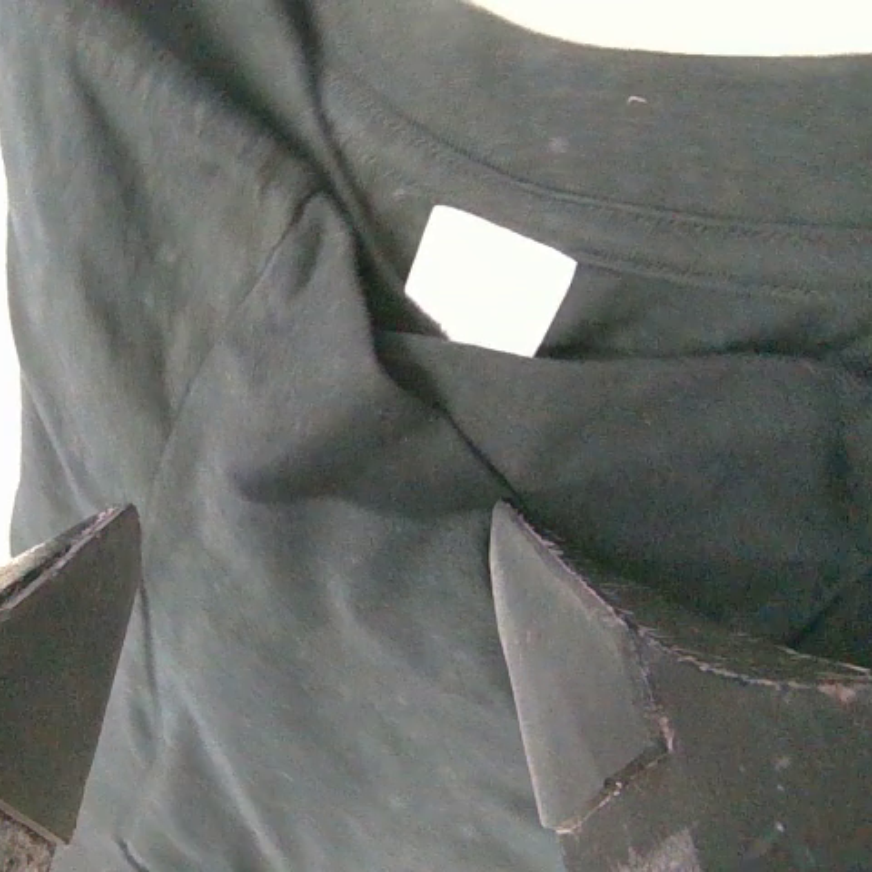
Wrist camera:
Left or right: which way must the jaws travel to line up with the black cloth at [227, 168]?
Left.
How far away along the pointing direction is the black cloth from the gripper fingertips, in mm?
54 mm.
